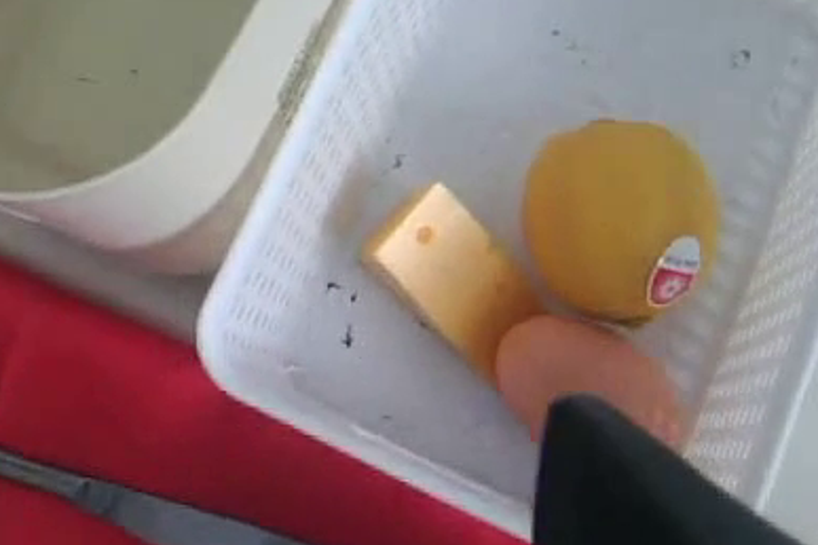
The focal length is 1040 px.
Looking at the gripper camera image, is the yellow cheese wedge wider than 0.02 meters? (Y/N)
Y.
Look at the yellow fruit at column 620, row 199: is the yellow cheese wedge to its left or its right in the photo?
left
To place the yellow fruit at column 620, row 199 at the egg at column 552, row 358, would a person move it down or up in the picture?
down
